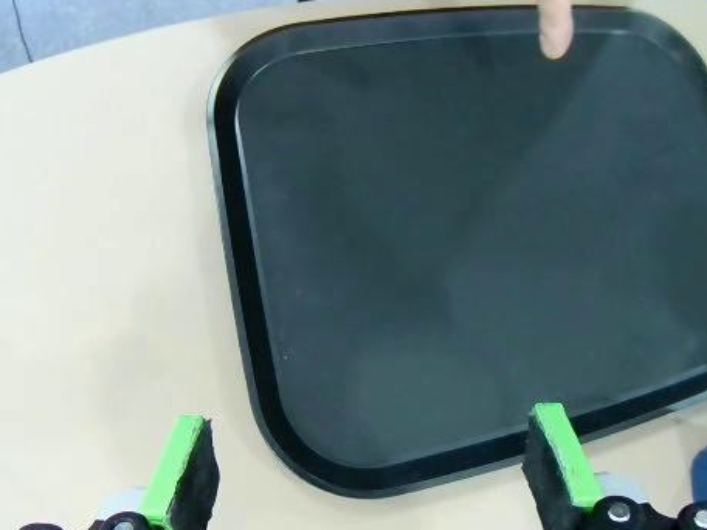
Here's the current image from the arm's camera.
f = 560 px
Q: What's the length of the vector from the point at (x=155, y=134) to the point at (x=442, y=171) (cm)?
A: The point at (x=442, y=171) lies at a distance from the point at (x=155, y=134) of about 16.6 cm.
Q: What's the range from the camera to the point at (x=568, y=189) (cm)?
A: The distance between the lens and the point at (x=568, y=189) is 31.3 cm.
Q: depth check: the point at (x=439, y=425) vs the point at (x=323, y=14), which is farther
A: Of the point at (x=439, y=425) and the point at (x=323, y=14), the one sitting further away is the point at (x=323, y=14).
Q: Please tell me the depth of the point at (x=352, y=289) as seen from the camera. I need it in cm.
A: The distance from the camera to the point at (x=352, y=289) is 29.1 cm.
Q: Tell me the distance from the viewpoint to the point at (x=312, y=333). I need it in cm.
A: In this image, the depth of the point at (x=312, y=333) is roughly 28.4 cm.
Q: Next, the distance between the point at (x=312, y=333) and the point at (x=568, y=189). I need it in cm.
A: The direct distance between the point at (x=312, y=333) and the point at (x=568, y=189) works out to 17.0 cm.
